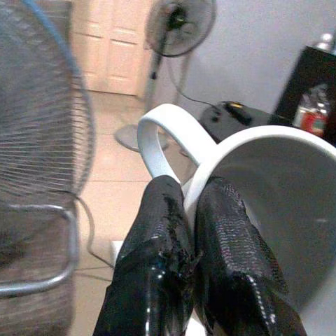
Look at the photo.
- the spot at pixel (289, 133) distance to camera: 96 millimetres
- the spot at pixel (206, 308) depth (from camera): 63 millimetres
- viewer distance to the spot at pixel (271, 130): 95 millimetres
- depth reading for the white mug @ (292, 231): 132 millimetres
